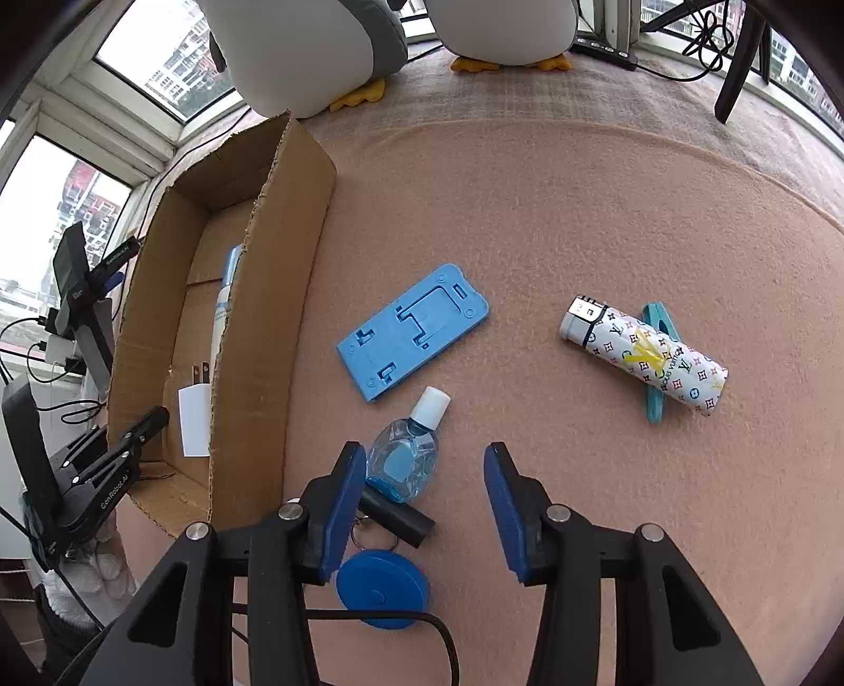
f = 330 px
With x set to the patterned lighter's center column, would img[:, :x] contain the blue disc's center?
yes
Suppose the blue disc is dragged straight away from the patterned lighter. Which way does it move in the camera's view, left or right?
left
